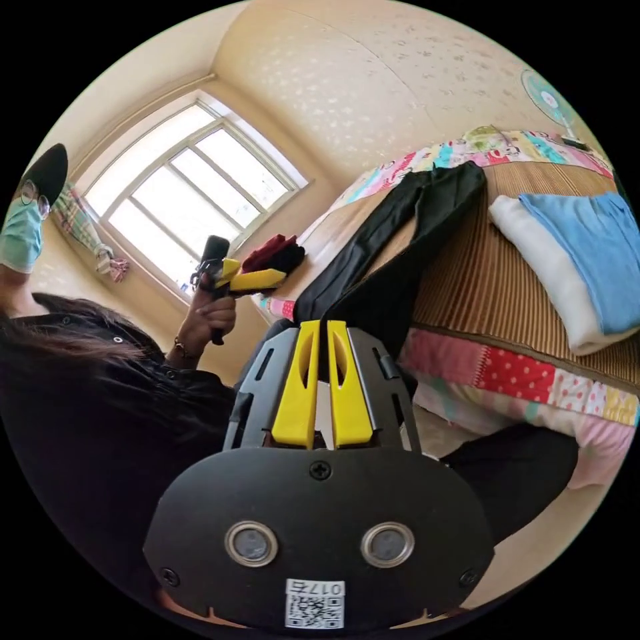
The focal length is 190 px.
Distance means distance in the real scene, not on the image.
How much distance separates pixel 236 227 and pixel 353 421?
75.88 inches

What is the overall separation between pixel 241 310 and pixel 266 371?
5.535ft

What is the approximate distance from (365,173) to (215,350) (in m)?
2.146

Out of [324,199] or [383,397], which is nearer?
[383,397]

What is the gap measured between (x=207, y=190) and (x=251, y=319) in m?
1.360

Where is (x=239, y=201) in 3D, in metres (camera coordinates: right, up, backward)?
(-0.780, 1.231, -1.487)

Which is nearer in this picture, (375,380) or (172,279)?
(375,380)

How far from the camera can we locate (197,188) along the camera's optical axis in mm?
1239

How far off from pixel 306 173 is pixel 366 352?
213.8 centimetres

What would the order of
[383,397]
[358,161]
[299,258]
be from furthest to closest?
1. [358,161]
2. [299,258]
3. [383,397]

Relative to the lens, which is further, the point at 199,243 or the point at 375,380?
the point at 199,243

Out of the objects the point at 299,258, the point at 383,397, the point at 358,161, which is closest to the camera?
the point at 383,397

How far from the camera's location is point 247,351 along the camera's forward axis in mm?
1706

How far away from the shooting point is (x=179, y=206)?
1230 millimetres

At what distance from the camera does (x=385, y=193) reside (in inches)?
29.33

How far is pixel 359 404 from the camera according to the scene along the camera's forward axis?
0.228 ft

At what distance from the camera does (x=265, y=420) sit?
0.063 m

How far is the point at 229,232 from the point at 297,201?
722mm

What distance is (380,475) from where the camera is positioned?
42 millimetres

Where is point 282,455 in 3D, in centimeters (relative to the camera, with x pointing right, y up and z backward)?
(-1.1, -3.8, -4.7)

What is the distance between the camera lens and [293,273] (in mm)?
854

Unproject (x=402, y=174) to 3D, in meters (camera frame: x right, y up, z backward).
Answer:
(0.471, 0.862, -0.783)

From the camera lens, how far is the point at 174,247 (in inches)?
50.99
